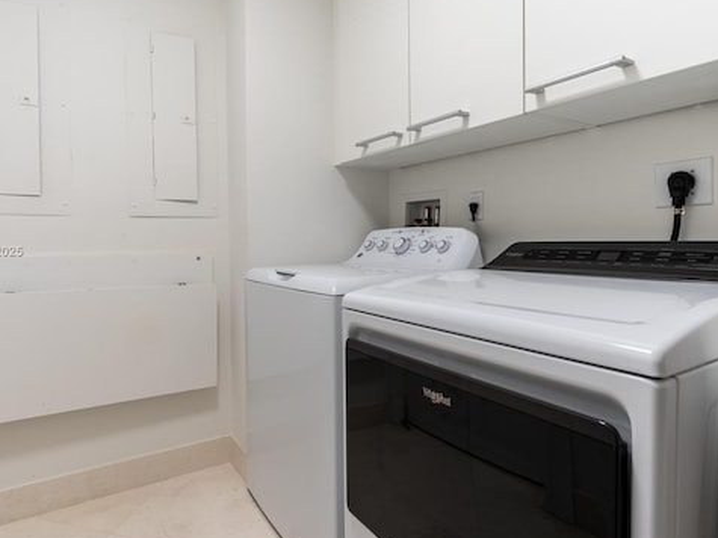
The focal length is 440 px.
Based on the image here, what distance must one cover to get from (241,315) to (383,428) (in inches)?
40.0

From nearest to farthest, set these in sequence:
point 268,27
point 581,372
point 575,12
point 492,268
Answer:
point 581,372, point 575,12, point 492,268, point 268,27

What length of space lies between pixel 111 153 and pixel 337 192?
3.18 ft

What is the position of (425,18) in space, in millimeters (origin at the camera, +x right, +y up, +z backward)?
(204, 793, -1392)

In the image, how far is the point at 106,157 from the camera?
1.69m

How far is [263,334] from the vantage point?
1.55 meters

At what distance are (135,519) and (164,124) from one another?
159cm

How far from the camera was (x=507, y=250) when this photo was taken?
4.94ft

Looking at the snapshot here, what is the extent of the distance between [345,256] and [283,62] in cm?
87

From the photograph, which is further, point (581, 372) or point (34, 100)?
point (34, 100)

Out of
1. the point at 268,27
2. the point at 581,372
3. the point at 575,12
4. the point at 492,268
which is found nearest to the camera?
the point at 581,372

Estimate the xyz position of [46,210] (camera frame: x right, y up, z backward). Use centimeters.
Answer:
(-122, 23, -158)

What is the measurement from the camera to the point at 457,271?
1.40m

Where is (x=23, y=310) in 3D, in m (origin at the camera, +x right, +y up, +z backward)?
(-1.23, -0.15, -1.50)

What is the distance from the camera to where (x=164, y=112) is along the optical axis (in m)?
1.80

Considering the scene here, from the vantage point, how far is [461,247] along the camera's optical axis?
154 cm

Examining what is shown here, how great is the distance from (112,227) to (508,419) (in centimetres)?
163

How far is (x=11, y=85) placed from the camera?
4.87ft

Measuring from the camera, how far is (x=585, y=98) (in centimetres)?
108

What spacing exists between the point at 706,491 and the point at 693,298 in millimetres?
303

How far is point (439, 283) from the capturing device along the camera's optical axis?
3.74 ft

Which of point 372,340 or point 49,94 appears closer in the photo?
point 372,340

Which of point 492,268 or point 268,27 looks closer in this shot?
point 492,268
